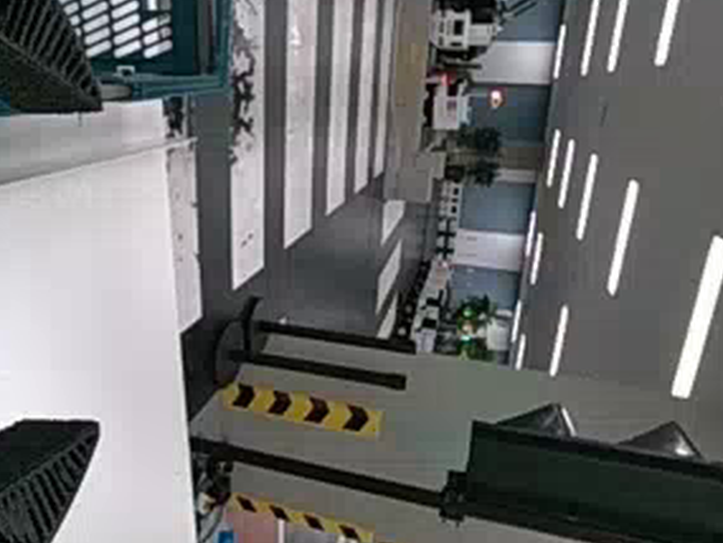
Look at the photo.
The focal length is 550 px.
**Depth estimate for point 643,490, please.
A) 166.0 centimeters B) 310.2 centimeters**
A

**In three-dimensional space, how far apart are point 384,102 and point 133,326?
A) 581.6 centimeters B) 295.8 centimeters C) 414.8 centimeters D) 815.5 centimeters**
A

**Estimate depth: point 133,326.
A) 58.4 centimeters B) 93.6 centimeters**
A

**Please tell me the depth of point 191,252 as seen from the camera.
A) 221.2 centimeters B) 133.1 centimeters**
A

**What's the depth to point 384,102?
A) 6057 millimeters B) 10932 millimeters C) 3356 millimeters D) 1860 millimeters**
A

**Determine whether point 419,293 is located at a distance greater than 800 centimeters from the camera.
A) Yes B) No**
A

